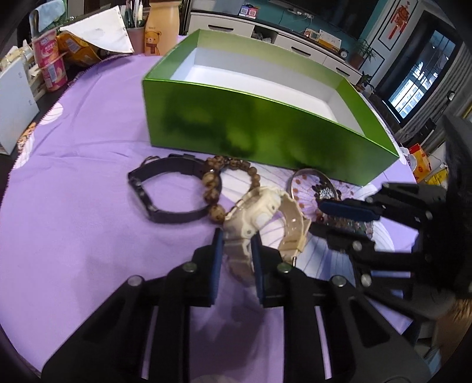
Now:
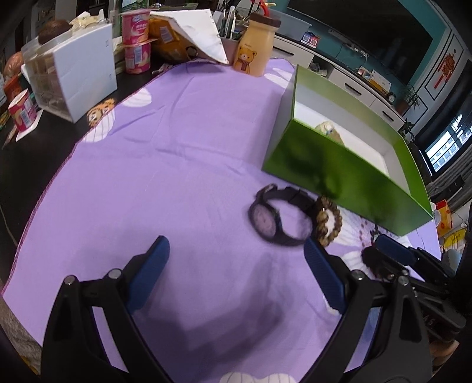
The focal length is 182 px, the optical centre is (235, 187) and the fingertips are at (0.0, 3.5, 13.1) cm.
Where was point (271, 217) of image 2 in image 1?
[137, 194]
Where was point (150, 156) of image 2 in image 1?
[54, 165]
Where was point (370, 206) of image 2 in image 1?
[307, 157]
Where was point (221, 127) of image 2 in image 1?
[115, 116]
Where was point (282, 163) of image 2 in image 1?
[171, 132]
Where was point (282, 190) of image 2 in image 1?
[163, 160]
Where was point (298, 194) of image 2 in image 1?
[184, 160]
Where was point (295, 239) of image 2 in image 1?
[178, 214]
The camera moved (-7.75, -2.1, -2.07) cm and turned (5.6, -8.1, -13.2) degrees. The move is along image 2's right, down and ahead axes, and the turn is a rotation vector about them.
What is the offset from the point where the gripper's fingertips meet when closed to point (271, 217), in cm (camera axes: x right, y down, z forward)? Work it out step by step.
Match in image 1: (137, 194)
Lens distortion: too large to triangulate
Depth ≈ 13.5 cm
Right of the camera = (x - centre x) · depth / focal length = (271 - 235) · 13.5 / 182 = 2.7 cm
Down from the camera = (y - centre y) · depth / focal length = (217 - 187) · 13.5 / 182 = 2.2 cm
Offset = (right, down, depth) - fingertips = (2.7, 2.2, 13.5) - (0.0, 3.5, 13.1) = (2.7, -1.3, 0.4) cm
Between the fingers? maybe
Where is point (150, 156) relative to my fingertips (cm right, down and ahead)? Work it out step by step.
Match in image 1: (54, 165)
Lens distortion: too large to triangulate
Depth ≈ 16.8 cm
Right of the camera ≈ -8.6 cm
Down from the camera ≈ -3.1 cm
Offset = (right, down, depth) - fingertips = (-8.6, -3.1, 16.8) - (0.0, 3.5, 13.1) = (-8.6, -6.6, 3.7) cm
Between the fingers? no
